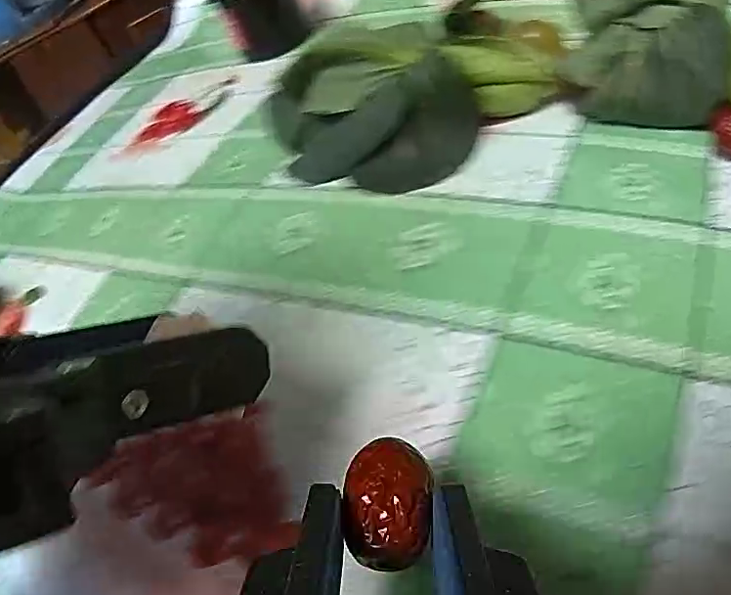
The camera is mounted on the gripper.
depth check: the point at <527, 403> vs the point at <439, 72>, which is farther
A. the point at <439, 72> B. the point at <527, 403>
A. the point at <439, 72>
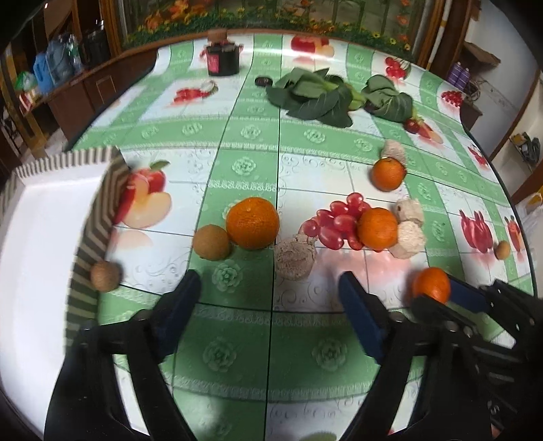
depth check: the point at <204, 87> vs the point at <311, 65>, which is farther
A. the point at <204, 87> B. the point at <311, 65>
B. the point at <311, 65>
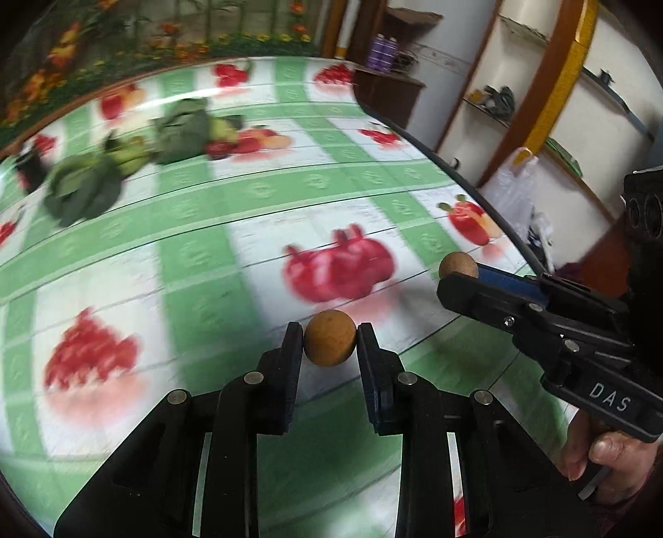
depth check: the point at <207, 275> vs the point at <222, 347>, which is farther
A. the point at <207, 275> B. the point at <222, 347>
A. the point at <207, 275>
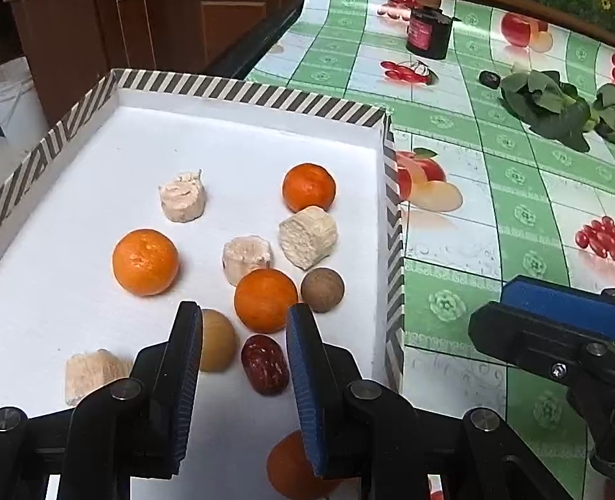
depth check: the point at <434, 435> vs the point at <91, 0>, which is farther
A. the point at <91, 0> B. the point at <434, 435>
A. the point at <91, 0>
